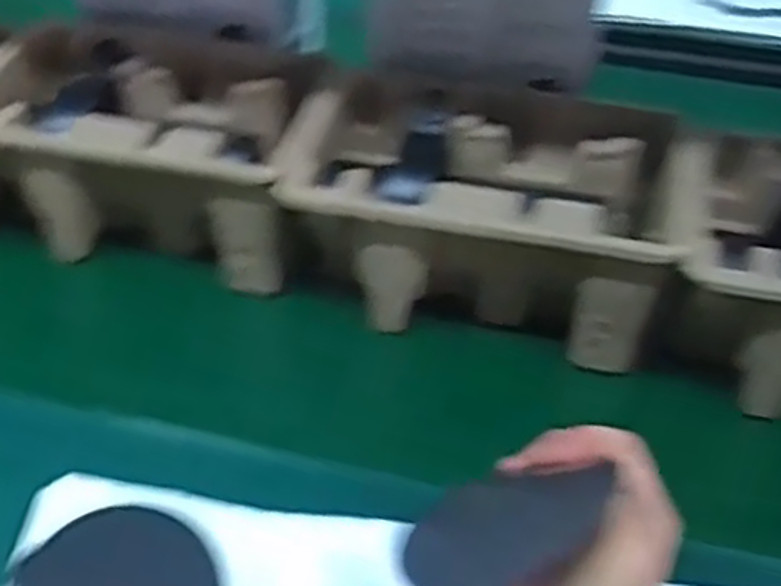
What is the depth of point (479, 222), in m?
0.574
